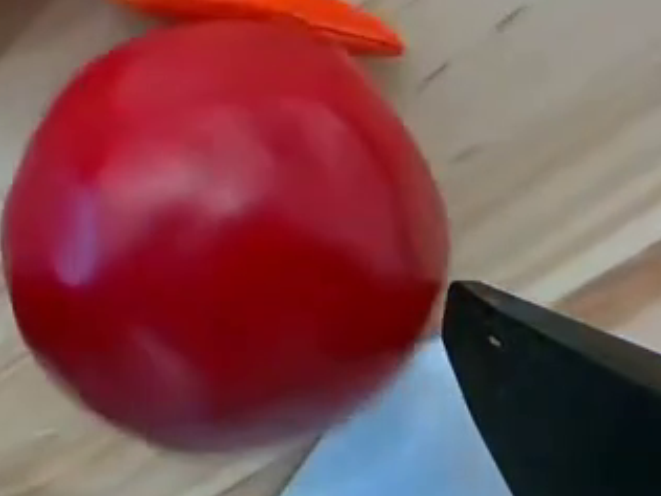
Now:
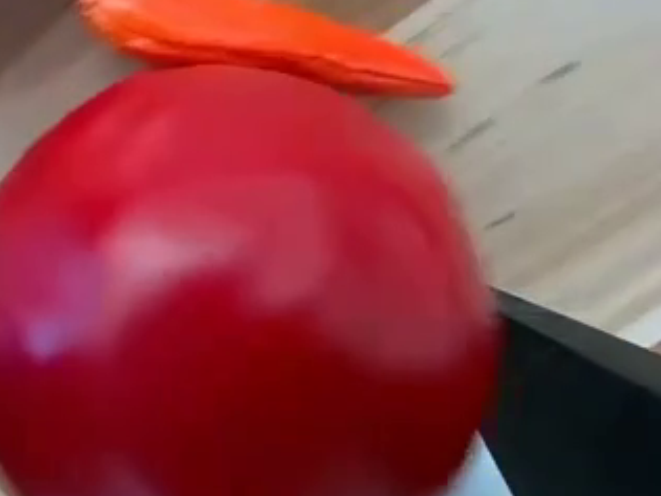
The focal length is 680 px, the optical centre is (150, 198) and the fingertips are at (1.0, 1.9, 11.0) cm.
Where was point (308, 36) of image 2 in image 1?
out of view
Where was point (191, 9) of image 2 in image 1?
out of view
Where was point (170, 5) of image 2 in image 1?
out of view
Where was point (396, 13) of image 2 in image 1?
out of view
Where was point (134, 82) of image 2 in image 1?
[135, 43]
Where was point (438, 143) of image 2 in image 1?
[392, 95]
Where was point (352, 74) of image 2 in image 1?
[315, 30]
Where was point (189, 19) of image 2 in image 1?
out of view
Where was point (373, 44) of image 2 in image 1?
[334, 5]
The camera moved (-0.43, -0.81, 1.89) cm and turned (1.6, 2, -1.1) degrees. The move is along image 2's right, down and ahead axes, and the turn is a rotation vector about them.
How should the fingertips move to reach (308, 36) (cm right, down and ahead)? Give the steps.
Match in image 1: out of view, so can't triangulate
Depth by eye ≈ 9.8 cm
Right of the camera = (x − centre x) × depth / focal length = (308 − 150) × 9.8 / 680 = 2.3 cm
Down from the camera = (y − centre y) × depth / focal length = (36 − 198) × 9.8 / 680 = -2.3 cm
From the fingertips = (right, down, depth) − fingertips = (2.3, -2.3, 9.8) − (1.0, 1.9, 11.0) = (1.3, -4.2, -1.2) cm
Between the fingers? no
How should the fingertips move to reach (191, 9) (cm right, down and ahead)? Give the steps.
Match in image 1: out of view, so can't triangulate
Depth by eye ≈ 9.5 cm
Right of the camera = (x − centre x) × depth / focal length = (191 − 150) × 9.5 / 680 = 0.6 cm
Down from the camera = (y − centre y) × depth / focal length = (9 − 198) × 9.5 / 680 = -2.6 cm
From the fingertips = (right, down, depth) − fingertips = (0.6, -2.6, 9.5) − (1.0, 1.9, 11.0) = (-0.4, -4.5, -1.5) cm
Between the fingers? no
